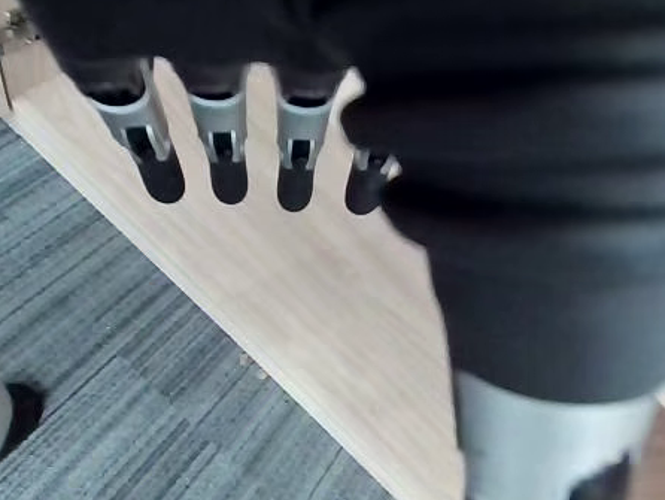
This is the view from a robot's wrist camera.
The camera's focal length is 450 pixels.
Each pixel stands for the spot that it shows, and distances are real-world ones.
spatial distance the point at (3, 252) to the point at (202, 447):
345 mm
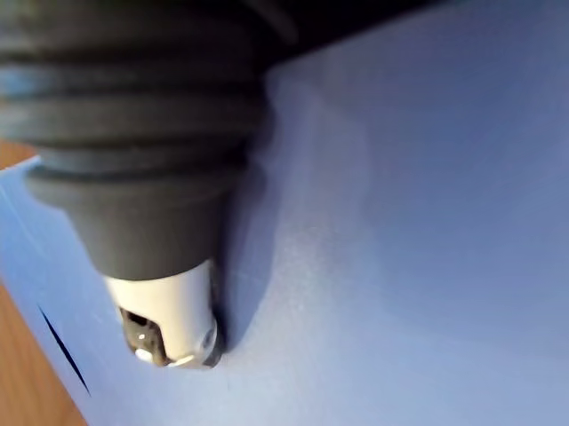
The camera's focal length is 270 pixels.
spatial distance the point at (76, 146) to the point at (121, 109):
17 mm
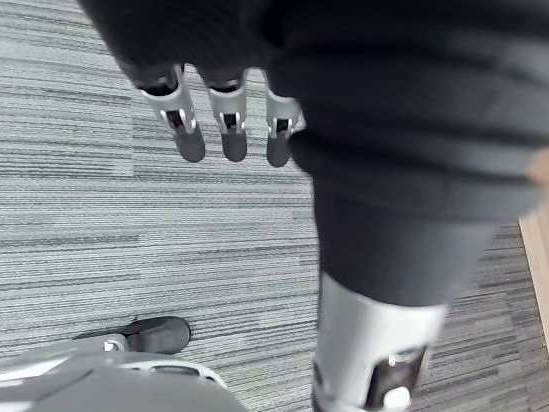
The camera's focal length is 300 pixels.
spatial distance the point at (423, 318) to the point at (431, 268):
15 mm
